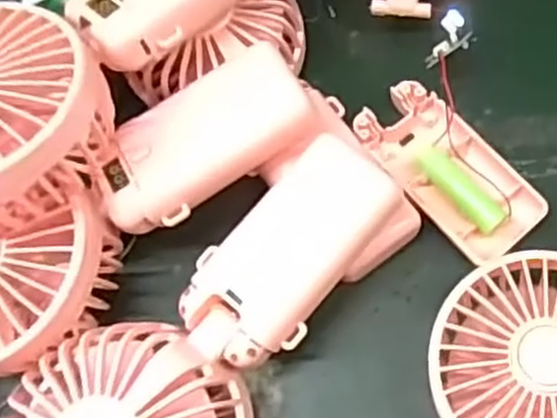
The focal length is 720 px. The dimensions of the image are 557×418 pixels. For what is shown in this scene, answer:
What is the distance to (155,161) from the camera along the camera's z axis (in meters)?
0.314

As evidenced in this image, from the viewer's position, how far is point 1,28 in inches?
11.98

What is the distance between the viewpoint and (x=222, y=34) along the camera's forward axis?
1.112 feet

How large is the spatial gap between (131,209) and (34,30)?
0.257ft

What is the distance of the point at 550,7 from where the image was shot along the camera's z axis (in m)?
0.367

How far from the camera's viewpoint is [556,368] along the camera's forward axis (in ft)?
0.849

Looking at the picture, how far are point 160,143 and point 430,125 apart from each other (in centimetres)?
12.7

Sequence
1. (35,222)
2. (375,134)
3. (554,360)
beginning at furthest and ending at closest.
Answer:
(375,134), (35,222), (554,360)

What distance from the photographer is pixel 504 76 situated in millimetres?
357

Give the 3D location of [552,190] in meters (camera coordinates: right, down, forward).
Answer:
(0.130, -0.008, 0.327)

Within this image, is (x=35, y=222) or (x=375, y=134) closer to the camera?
(x=35, y=222)

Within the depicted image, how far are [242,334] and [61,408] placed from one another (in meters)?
0.068

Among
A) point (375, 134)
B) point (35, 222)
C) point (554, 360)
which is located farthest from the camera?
point (375, 134)

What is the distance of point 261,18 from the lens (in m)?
0.342

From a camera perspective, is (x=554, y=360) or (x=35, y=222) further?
(x=35, y=222)

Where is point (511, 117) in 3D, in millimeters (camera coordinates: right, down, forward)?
(117, -46, 347)

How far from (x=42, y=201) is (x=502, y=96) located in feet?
0.698

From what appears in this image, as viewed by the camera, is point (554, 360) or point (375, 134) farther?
point (375, 134)

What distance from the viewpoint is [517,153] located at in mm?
338

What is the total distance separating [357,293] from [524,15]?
177 mm

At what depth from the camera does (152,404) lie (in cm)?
28.2

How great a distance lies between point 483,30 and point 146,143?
183 millimetres

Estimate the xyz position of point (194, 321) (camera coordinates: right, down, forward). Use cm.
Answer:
(-3.0, 4.3, 29.7)
